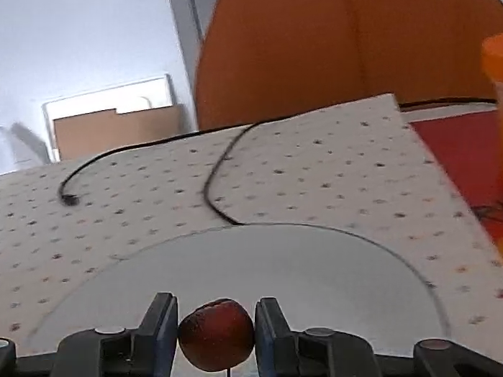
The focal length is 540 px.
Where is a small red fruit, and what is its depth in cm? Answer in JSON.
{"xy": [214, 334], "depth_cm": 12.4}
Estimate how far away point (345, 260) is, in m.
0.291
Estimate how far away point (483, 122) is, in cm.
49.7
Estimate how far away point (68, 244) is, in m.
0.435
